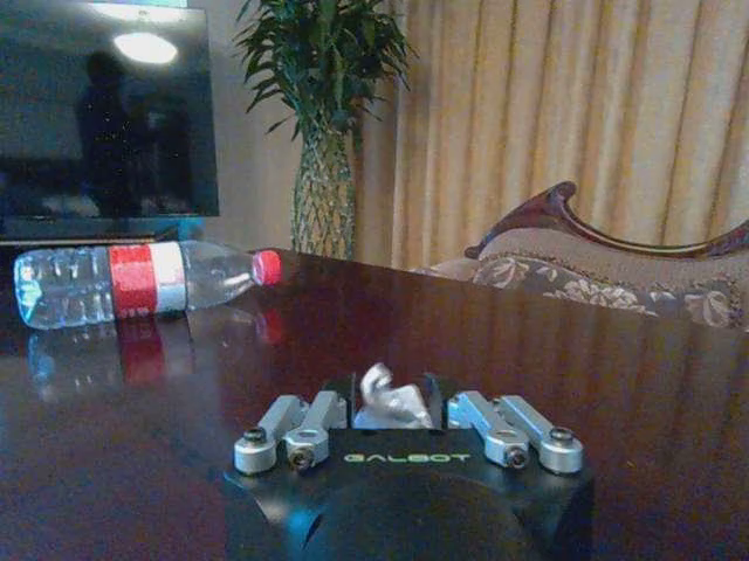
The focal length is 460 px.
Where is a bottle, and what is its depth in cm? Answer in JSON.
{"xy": [74, 286], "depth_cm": 35.7}
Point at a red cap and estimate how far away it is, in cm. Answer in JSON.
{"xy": [266, 262], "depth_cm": 43.4}
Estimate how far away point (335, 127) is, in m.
2.001
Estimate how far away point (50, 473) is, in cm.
20.1
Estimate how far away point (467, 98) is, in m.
2.270
